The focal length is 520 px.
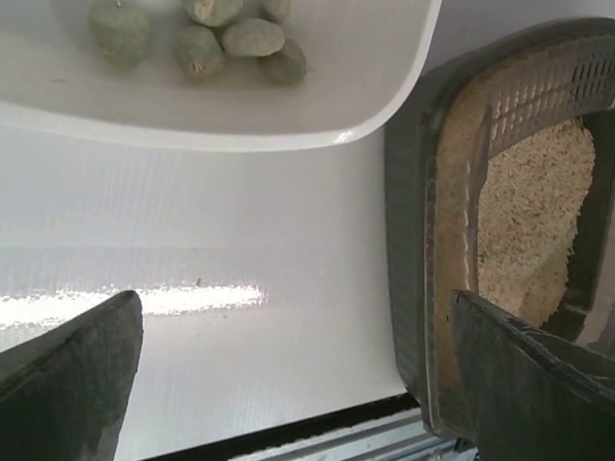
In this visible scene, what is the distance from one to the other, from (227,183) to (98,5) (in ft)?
0.413

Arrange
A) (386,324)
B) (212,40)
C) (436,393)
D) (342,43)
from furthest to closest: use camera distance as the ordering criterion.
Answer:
(386,324), (436,393), (342,43), (212,40)

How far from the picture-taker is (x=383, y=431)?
1.718 feet

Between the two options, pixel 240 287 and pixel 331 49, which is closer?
pixel 331 49

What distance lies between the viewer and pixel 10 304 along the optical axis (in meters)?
0.276

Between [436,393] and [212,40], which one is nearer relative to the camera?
[212,40]

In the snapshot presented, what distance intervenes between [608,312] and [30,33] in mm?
572

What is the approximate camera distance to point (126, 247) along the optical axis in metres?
0.305

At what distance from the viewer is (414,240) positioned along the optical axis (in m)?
0.382

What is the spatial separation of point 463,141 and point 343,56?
9.4 centimetres

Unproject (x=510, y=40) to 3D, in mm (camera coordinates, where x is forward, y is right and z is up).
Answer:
(355, 138, 130)

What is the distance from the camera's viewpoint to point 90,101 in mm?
225

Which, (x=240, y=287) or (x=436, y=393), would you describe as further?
(x=436, y=393)

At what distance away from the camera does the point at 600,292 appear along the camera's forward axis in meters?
0.545

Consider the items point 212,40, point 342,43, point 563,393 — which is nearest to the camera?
point 563,393

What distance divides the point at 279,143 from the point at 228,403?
9.01 inches

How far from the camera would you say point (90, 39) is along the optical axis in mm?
256

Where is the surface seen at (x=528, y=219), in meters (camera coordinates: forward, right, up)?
(0.506, 0.215, 0.011)

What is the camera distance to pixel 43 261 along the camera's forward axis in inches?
11.02

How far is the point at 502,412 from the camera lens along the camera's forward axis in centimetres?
10.9

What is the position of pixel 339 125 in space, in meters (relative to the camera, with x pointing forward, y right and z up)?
(0.273, 0.017, 0.055)

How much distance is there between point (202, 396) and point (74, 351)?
11.34 inches

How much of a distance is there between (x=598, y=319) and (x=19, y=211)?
55.3cm
